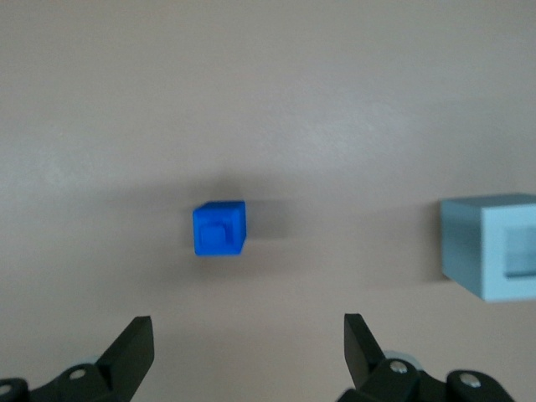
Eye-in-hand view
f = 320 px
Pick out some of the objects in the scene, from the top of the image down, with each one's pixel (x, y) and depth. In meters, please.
1. blue cube: [219, 227]; 0.307 m
2. blue cube: [488, 244]; 0.296 m

